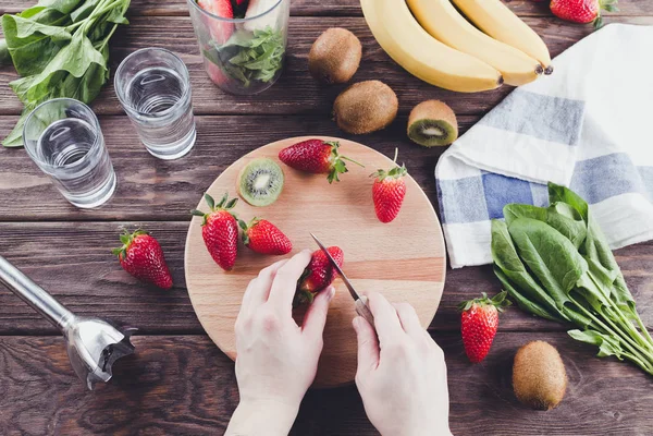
(1) Edge to edge, how wide is the kiwi fruit at (366, 107)? Measure in inches.
Solution: 1.9 inches
(2) Edge to edge, how wide is the kiwi slice at (432, 124)? Measure in inches.
Solution: 1.9 inches
(3) Edge to edge, how wide is the strawberry at (316, 158)? Measure in inches.
Solution: 1.3 inches
(4) Edge to edge, how wide is the clear glass tumbler at (158, 100)? Measure in inches.
Solution: 2.6 inches
